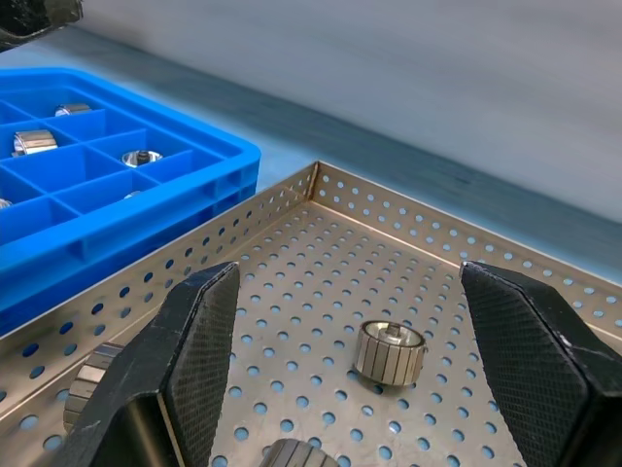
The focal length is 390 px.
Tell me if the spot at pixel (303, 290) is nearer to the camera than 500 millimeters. Yes
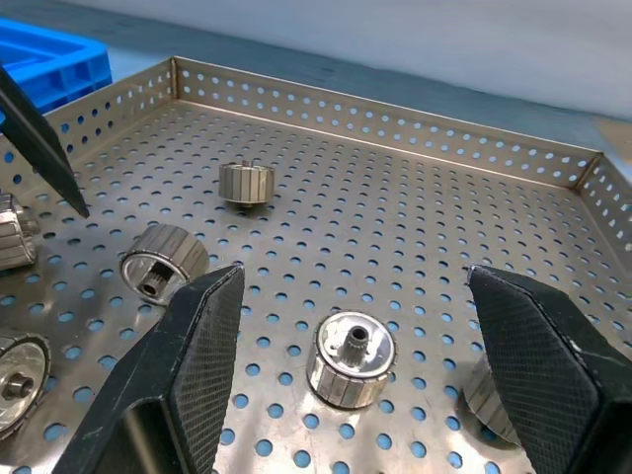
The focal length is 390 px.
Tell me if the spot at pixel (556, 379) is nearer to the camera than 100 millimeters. Yes
